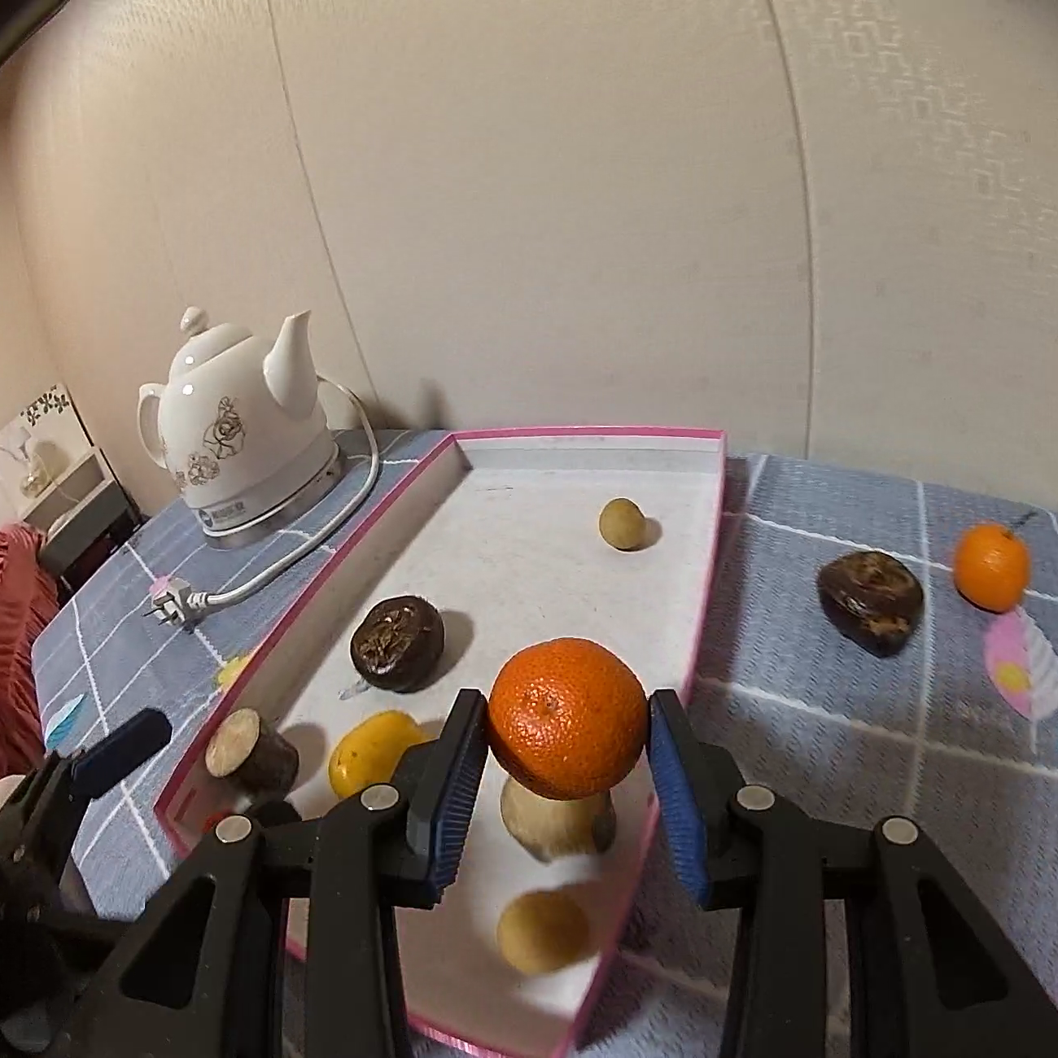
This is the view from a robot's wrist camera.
The physical width of the orange near [569, 710] comes out to 4 centimetres.
The range from the camera to the dark fruit near [397, 644] is 20 centimetres.
